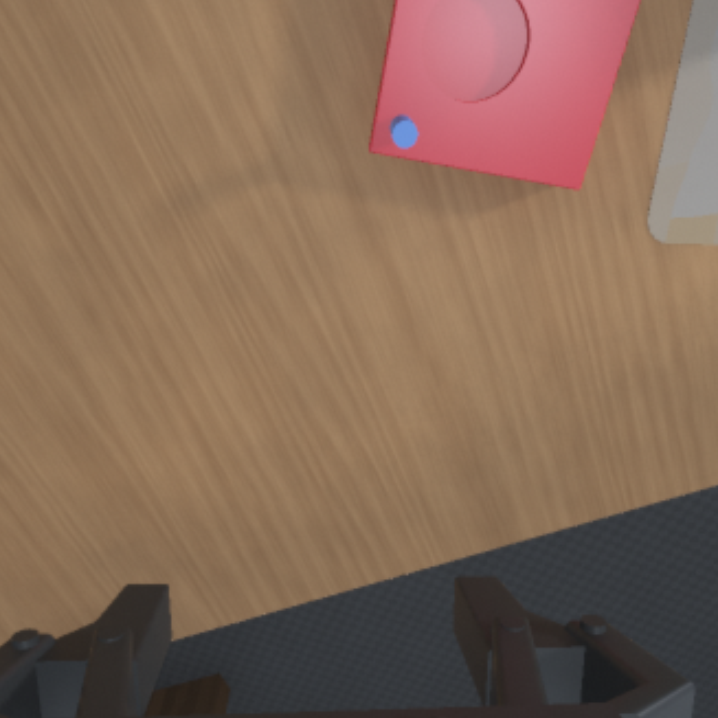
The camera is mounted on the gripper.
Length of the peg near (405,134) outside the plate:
21 millimeters
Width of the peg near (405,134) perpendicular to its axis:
8 millimeters
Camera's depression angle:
67°
